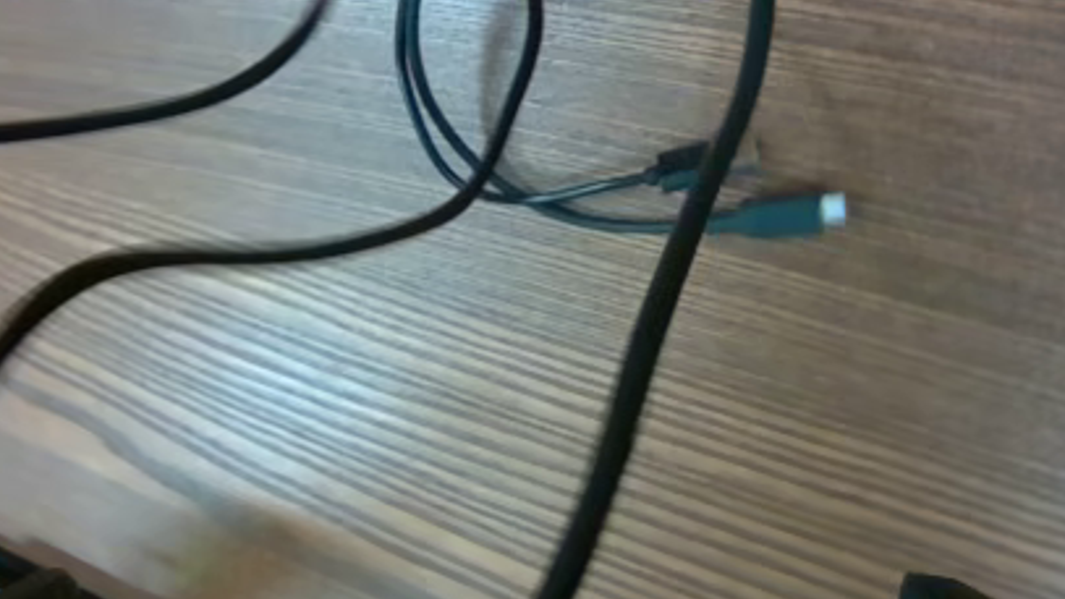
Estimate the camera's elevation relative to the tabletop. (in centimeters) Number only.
26.0
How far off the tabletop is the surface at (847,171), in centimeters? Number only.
0.0
